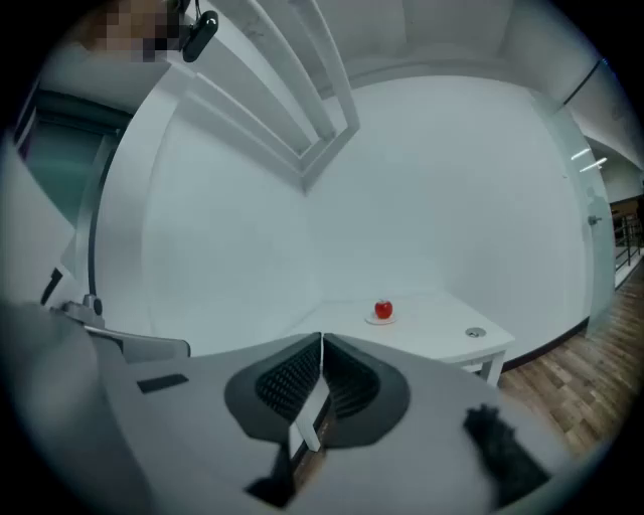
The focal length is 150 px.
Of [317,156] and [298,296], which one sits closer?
[298,296]

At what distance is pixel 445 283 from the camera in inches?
29.09

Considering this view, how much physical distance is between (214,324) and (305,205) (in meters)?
0.951

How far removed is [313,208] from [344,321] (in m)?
0.792

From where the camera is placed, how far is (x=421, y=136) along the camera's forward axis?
77.1cm

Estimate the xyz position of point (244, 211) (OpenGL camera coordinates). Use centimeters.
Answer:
(-32.8, 18.5, -57.8)

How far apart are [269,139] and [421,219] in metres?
1.060

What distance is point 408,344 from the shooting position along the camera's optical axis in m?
0.412

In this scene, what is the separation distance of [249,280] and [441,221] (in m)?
1.043

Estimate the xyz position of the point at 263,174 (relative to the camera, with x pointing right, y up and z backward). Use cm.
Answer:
(-31.4, 43.0, -71.4)

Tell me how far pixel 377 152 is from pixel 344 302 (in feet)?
3.444

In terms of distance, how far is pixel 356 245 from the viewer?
959 mm

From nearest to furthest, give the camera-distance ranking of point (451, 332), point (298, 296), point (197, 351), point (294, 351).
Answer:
point (294, 351)
point (197, 351)
point (451, 332)
point (298, 296)

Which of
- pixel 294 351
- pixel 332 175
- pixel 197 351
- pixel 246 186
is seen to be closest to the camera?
pixel 294 351

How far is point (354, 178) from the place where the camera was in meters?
0.964

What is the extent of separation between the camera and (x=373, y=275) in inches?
35.97

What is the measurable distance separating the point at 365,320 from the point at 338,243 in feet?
1.727

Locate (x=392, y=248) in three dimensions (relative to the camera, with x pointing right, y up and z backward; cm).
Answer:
(42.2, 4.4, -86.8)

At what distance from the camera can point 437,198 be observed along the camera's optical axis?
756 mm

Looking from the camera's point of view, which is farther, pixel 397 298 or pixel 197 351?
pixel 397 298

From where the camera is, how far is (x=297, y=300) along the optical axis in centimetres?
80.7

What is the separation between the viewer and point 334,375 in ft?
0.284

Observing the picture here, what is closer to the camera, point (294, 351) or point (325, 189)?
point (294, 351)
